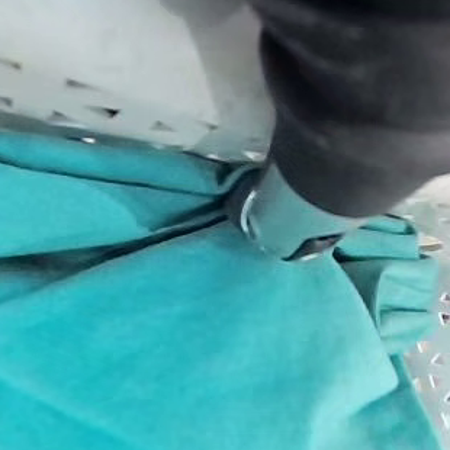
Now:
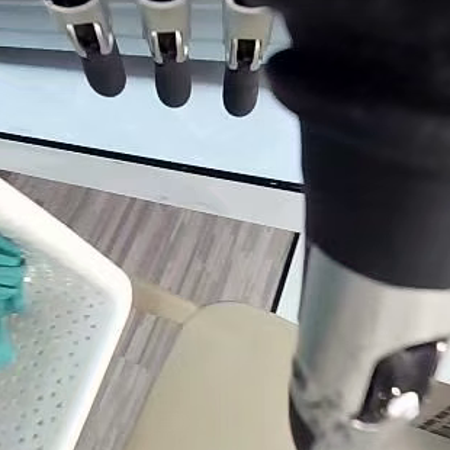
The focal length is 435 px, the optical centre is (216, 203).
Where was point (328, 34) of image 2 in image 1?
on the gripper
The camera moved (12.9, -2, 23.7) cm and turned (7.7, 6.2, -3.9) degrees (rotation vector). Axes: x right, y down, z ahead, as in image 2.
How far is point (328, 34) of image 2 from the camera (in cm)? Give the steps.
In image 1: it moves with the camera, so can't triangulate
Depth by eye ≈ 5.4 cm
